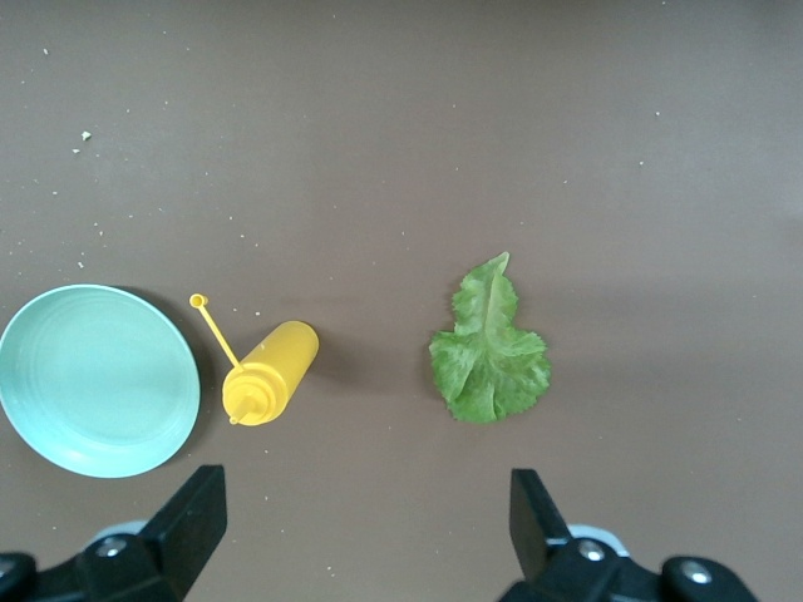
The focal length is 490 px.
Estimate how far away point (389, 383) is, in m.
0.496
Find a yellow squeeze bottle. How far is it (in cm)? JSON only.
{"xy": [260, 383], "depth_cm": 33.9}
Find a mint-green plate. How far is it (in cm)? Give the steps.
Pixel: (102, 388)
Opposite edges: (99, 286), (99, 477)
Apparent size = 477 − 286 = 191 px
Physical size ≈ 19.6 cm
Distance = focal length × physical size / apparent size = 490 × 19.6 / 191 = 50.3 cm
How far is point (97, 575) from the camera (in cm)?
9.7
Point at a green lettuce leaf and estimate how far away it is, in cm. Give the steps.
Pixel: (492, 369)
Opposite edges: (460, 289), (510, 412)
Apparent size = √((510 − 460)² + (412 − 289)²) = 133 px
Physical size ≈ 13.8 cm
Distance = focal length × physical size / apparent size = 490 × 13.8 / 133 = 50.8 cm
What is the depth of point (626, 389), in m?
0.497
